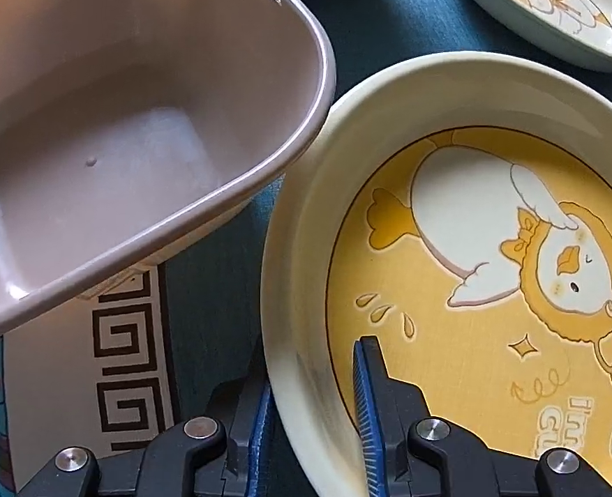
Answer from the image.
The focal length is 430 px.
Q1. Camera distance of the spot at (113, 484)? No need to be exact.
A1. 68 millimeters.

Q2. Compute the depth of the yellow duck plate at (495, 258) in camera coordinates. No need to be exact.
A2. 149 millimeters.

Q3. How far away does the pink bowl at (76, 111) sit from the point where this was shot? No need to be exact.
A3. 155 millimeters.

